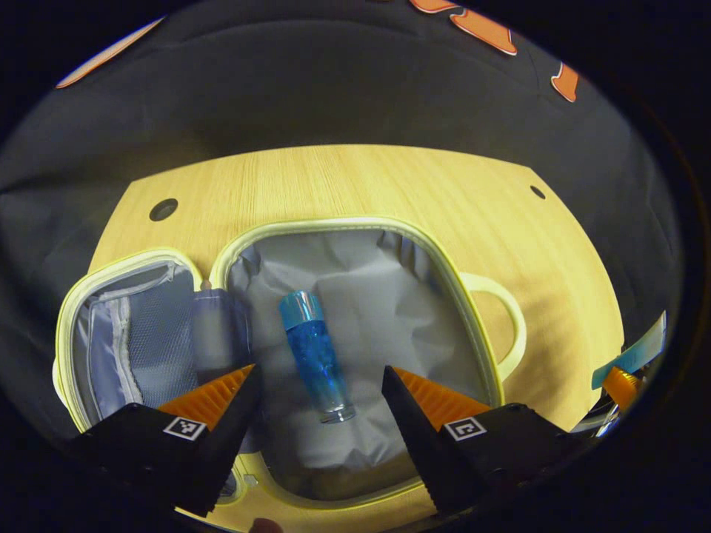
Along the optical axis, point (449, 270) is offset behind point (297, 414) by 2 in.
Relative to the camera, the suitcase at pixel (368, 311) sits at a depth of 11 in.
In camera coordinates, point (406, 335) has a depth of 10 in.
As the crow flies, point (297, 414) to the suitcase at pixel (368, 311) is 6 in.
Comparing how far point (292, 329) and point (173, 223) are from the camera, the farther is point (173, 223).
